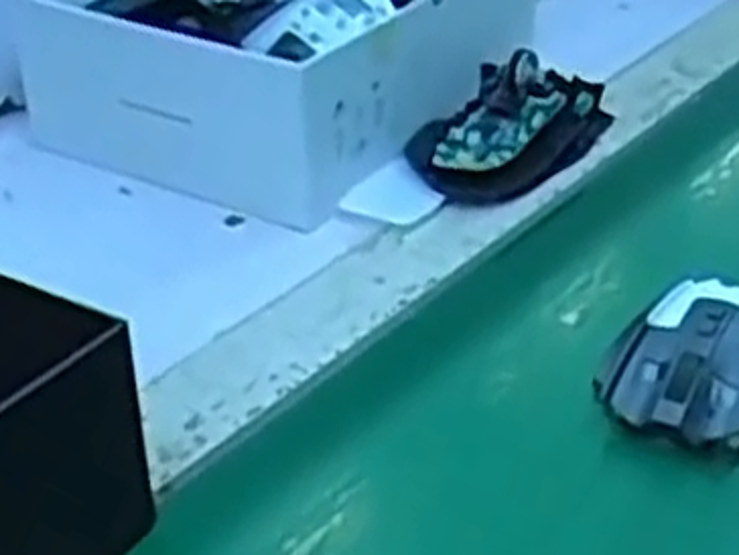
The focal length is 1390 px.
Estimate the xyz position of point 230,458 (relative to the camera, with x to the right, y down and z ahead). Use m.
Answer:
(-0.054, 0.070, 0.545)

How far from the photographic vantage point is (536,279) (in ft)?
2.189

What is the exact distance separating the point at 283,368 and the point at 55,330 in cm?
13.0

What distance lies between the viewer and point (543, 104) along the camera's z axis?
2.451 feet

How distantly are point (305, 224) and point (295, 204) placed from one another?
0.011 metres

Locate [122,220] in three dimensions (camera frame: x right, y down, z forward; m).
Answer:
(-0.124, -0.029, 0.714)

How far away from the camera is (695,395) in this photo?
0.533 m

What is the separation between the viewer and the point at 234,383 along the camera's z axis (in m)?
0.580

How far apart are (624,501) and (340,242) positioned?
220 mm

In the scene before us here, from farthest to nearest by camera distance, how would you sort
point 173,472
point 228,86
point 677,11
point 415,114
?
point 677,11, point 415,114, point 228,86, point 173,472

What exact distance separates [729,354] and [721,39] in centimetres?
37.2

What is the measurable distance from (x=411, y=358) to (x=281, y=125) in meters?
0.135

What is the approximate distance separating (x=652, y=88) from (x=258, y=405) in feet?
1.218

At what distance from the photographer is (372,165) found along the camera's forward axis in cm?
71.4

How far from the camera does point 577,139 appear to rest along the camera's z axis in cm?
74.0

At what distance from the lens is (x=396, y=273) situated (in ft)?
2.140

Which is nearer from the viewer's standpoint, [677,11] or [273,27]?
[273,27]

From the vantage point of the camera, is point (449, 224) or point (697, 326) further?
point (449, 224)

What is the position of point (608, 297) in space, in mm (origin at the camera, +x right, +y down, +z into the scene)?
(117, 10, 677)

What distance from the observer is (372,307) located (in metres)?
0.624

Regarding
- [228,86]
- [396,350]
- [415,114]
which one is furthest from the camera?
[415,114]

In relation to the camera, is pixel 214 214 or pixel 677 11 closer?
pixel 214 214

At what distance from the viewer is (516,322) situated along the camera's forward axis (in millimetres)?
653
